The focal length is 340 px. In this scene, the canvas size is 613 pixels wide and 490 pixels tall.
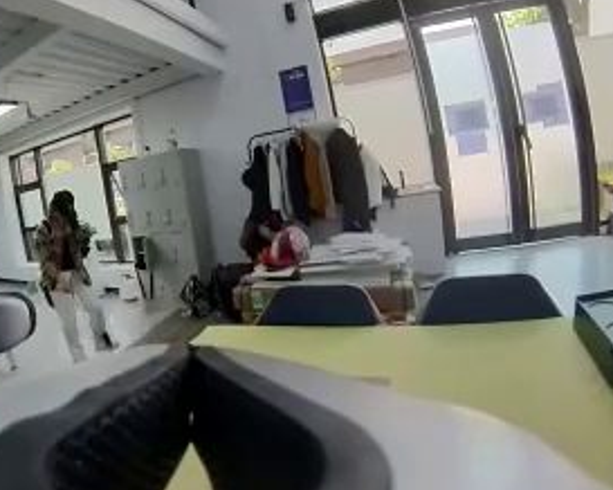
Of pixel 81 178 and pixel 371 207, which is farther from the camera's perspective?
pixel 81 178

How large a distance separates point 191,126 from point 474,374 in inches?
141.20

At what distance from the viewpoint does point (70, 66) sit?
248.5 centimetres

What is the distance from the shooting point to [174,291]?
3.611 metres

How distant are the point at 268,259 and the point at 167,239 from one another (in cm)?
143.0

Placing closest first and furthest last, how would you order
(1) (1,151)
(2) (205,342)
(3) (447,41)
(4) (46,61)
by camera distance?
(2) (205,342) < (4) (46,61) < (3) (447,41) < (1) (1,151)

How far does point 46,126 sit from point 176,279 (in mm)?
3103

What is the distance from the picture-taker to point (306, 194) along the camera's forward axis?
3.061 meters

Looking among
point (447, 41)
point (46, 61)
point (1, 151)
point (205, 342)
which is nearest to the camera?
point (205, 342)

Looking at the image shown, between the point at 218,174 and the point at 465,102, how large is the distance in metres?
2.707

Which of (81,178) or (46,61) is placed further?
(81,178)

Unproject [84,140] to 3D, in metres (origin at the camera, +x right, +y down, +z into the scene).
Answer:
(-3.189, -1.480, 4.041)

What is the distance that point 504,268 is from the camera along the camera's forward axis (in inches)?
124.07

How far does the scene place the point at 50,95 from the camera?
2.999 metres

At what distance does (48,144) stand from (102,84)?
1.933 m

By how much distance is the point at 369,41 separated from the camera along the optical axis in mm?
3309

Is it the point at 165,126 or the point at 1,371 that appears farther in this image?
the point at 165,126

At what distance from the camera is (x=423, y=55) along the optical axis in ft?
10.652

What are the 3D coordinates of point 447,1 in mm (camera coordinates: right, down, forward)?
(1603, -2334, 2993)

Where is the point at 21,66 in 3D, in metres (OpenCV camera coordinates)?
(-2.528, -1.601, 2.061)

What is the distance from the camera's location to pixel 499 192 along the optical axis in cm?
350.2

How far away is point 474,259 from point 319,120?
6.755ft

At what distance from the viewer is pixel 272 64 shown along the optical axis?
126.25 inches
